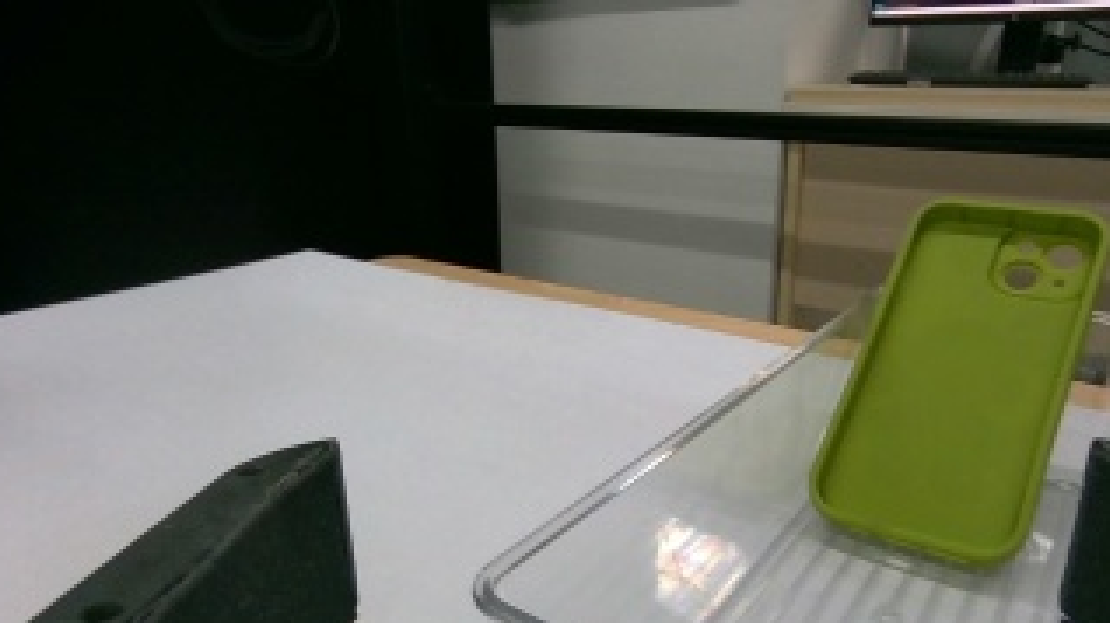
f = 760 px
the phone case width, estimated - 73 millimeters
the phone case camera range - 277 millimeters
